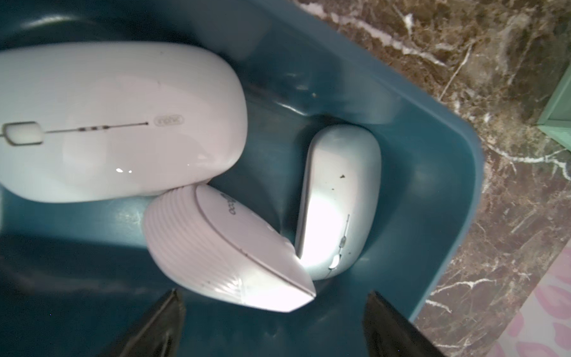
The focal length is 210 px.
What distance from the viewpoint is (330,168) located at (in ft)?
0.44

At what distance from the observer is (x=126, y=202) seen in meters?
0.12

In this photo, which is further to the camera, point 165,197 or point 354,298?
point 354,298

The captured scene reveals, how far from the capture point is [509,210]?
0.28 m

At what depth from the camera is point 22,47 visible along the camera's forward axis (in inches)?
3.26

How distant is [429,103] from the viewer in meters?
0.09

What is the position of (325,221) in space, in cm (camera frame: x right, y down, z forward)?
(2.5, 2.6, 14.0)

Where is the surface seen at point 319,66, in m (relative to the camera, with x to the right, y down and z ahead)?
(0.012, -0.038, 0.078)

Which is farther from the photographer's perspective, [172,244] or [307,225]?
[307,225]

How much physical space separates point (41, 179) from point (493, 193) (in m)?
0.37

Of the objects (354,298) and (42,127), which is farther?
(354,298)

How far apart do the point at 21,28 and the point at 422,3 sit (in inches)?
8.40

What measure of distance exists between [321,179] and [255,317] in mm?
107

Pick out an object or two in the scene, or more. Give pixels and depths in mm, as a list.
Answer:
- large white mouse (105,122): 77 mm
- ribbed white mouse (220,248): 88 mm
- silver-grey mouse (340,195): 137 mm

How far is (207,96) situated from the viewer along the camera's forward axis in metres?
0.09

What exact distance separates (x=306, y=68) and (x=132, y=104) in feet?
0.22

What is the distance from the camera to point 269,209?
151mm

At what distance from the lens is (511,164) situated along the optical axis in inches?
9.70
